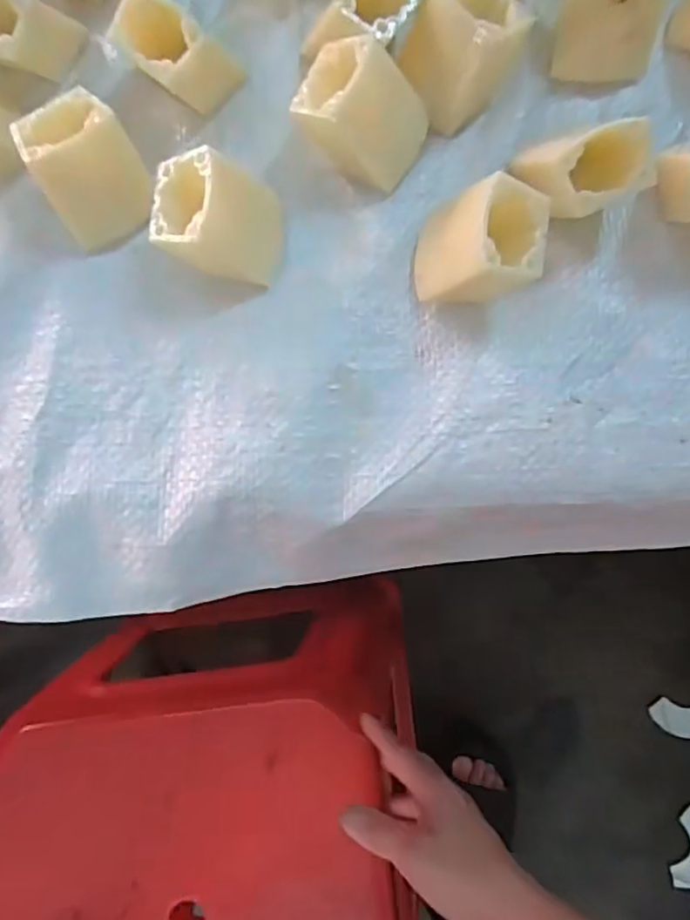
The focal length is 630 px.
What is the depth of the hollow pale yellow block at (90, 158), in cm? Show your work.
Endpoints: (49, 101), (130, 236)
Real size ≈ 6.0 cm
Apparent size = √((130 - 49)² + (236 - 101)²) = 157 px
Depth = focal length × real size / apparent size = 630 × 6.0 / 157 = 24.1 cm
